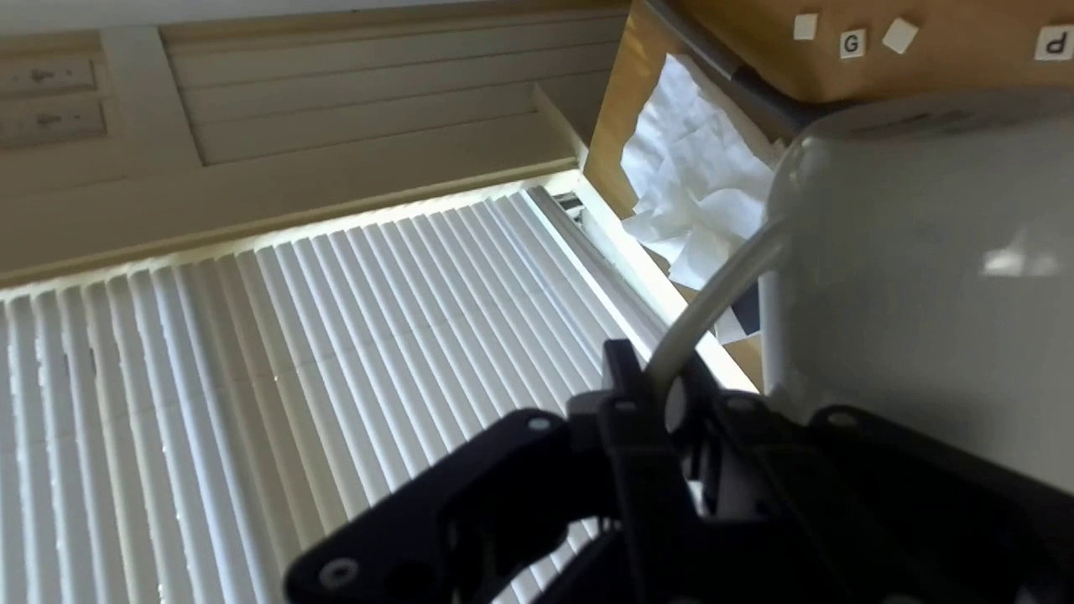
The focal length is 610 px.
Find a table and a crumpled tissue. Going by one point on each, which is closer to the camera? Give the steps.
Table: at (973, 50), depth ≈ 40.0 cm
Crumpled tissue: at (696, 177), depth ≈ 59.8 cm
Depths: 40.0 < 59.8
Closer to the camera: table
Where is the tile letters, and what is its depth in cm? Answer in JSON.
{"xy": [852, 43], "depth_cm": 46.0}
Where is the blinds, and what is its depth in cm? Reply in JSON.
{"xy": [335, 377], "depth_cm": 65.1}
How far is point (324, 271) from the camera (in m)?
0.734
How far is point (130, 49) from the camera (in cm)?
86.9
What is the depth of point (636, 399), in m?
0.132
